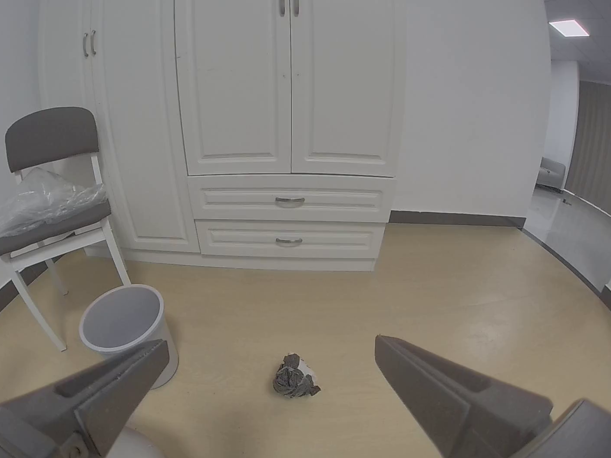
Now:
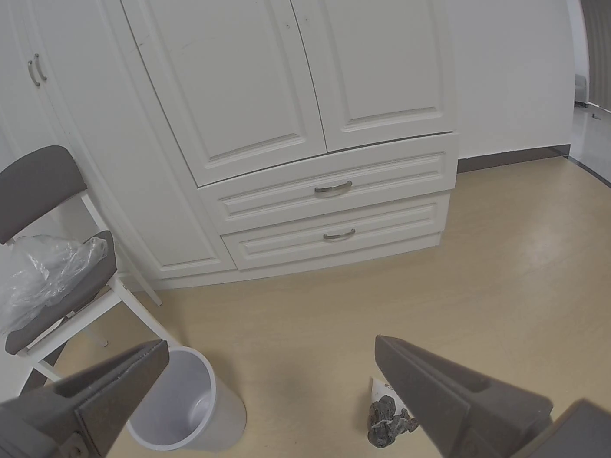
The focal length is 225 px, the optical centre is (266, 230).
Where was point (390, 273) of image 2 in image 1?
[325, 283]
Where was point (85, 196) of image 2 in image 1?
[94, 156]
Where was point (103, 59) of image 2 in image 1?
[146, 57]
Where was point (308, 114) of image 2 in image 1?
[283, 142]
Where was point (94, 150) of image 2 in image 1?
[115, 123]
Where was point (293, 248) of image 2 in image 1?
[250, 245]
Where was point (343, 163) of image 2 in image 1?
[300, 183]
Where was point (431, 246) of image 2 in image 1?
[365, 270]
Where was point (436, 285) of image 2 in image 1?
[361, 299]
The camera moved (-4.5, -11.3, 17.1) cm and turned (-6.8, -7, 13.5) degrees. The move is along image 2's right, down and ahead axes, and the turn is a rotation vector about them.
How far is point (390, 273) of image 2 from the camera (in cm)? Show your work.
In image 1: (325, 283)
Lens distortion: too large to triangulate
Depth ≈ 73.5 cm
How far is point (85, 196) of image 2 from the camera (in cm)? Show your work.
In image 1: (94, 156)
Lens distortion: too large to triangulate
Depth ≈ 64.9 cm
